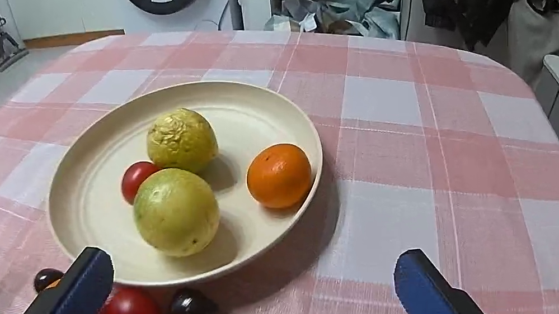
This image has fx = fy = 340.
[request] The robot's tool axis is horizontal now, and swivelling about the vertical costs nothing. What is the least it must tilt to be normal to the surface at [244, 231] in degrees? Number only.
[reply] 84
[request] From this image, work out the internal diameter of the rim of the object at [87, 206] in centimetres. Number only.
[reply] 18
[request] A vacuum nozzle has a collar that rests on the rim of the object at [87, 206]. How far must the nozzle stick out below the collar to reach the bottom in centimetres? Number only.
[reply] 2
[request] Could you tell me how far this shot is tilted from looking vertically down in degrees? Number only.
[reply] 48
